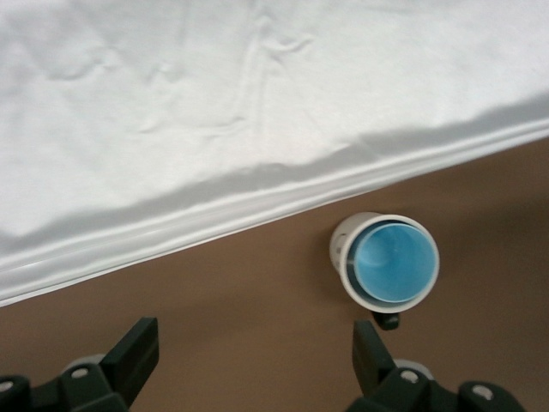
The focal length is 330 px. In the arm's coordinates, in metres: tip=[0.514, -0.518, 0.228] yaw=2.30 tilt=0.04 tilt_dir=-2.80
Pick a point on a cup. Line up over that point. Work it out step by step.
Cup: at (383, 255)
Going straight down, the gripper lands at: (266, 251)
Error right in the image ≈ 0.136 m
Error up in the image ≈ -0.005 m
Image right, in the arm's axes = (cos(yaw), sin(yaw)) = (cos(2.30), sin(2.30)) = (-0.666, 0.746)
Image up, in the arm's axes = (-sin(yaw), cos(yaw)) = (-0.746, -0.666)
Move = error right * image right + error up * image up = 0.136 * (-0.666, 0.746) + (-0.005) * (-0.746, -0.666) = (-0.087, 0.105) m
New position = tip + move = (0.514, -0.518) + (-0.087, 0.105) = (0.427, -0.413) m
Length of the move = sqrt((-0.087)^2 + 0.105^2) = 0.136 m
Lined up already (within 0.02 m)? 0.136 >= 0.02, so no
